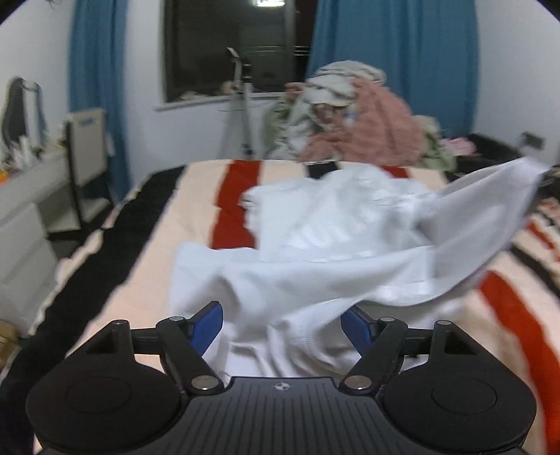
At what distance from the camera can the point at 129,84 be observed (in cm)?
130.3

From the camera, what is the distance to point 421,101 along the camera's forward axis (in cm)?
148.0

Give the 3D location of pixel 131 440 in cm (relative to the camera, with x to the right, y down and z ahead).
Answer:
(-3.1, 4.0, 3.5)

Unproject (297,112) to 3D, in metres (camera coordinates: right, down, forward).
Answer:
(0.076, -0.665, 1.188)

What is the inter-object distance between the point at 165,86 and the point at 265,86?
0.691 meters

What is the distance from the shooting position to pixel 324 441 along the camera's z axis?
1.63 inches

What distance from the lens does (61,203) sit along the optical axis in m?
1.089

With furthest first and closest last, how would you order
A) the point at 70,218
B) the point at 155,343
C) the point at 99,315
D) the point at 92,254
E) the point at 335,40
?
the point at 335,40 → the point at 70,218 → the point at 92,254 → the point at 99,315 → the point at 155,343

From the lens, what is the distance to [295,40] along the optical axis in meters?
1.382

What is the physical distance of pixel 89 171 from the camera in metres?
0.996

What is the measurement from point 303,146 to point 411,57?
1.134 meters

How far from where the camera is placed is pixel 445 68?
132.3 centimetres

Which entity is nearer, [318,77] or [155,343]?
[155,343]

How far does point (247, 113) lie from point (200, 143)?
46.7 centimetres

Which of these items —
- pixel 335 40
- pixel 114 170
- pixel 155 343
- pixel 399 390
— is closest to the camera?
pixel 399 390

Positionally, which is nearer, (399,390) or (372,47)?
(399,390)

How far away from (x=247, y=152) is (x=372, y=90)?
2.522ft

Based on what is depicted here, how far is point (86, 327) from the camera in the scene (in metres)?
0.209

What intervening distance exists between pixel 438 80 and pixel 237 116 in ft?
4.909

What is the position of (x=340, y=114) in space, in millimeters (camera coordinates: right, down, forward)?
(285, -637, 1141)

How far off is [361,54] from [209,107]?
3.521 feet

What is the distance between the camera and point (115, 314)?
0.238 metres

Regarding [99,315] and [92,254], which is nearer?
[99,315]
